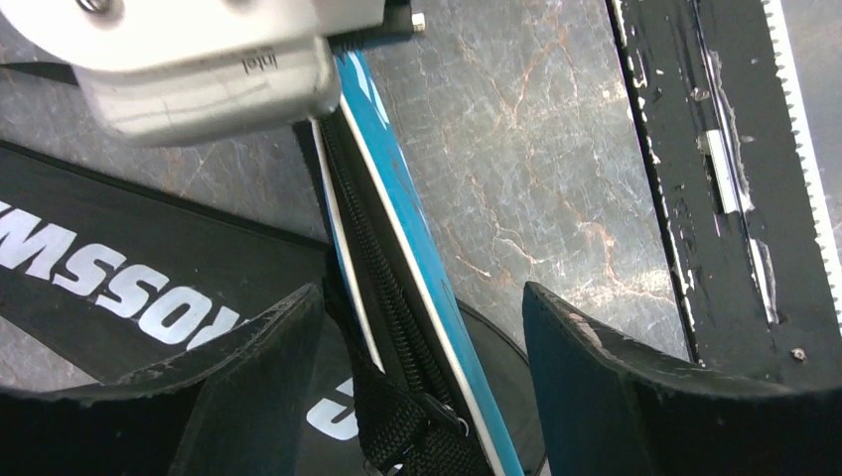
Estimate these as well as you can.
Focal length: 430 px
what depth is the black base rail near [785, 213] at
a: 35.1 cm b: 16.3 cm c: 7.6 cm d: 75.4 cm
a

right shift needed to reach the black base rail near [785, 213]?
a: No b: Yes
b

